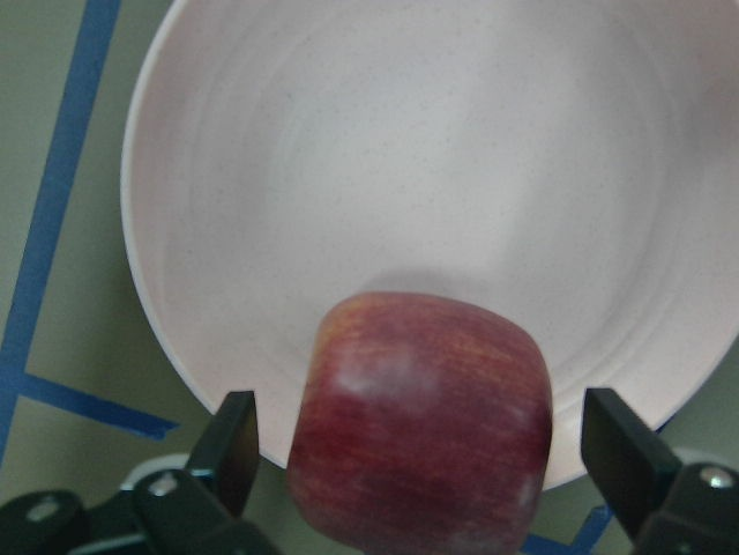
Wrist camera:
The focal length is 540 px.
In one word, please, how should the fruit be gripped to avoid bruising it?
Gently
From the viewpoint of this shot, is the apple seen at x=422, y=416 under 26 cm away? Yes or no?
Yes
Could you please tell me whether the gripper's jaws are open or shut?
They are open.
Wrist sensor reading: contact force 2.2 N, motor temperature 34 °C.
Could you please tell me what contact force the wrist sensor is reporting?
2.2 N
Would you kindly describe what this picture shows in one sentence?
A red apple sits between the black jaws of a gripper, in front of a pale round dish on a greenish-grey surface marked with blue tape.
